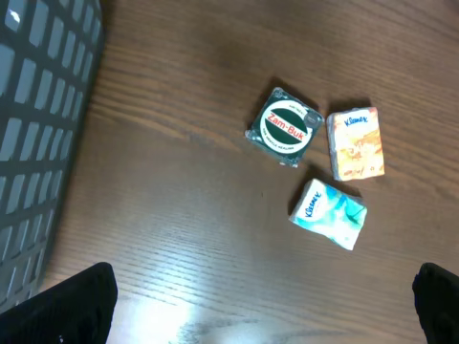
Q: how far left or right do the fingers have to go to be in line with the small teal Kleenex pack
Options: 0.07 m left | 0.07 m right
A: 0.07 m right
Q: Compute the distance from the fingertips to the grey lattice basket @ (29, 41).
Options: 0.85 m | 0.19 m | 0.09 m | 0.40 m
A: 0.19 m
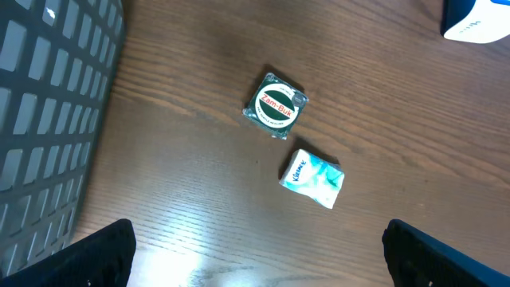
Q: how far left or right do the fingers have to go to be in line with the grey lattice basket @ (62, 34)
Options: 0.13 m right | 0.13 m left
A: 0.13 m left
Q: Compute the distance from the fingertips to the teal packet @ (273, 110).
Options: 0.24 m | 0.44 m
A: 0.24 m
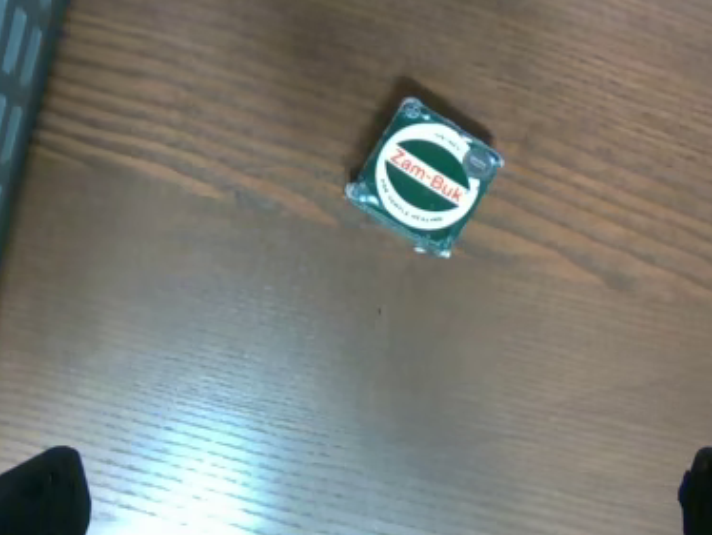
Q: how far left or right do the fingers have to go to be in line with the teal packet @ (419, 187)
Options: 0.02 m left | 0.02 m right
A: 0.02 m right
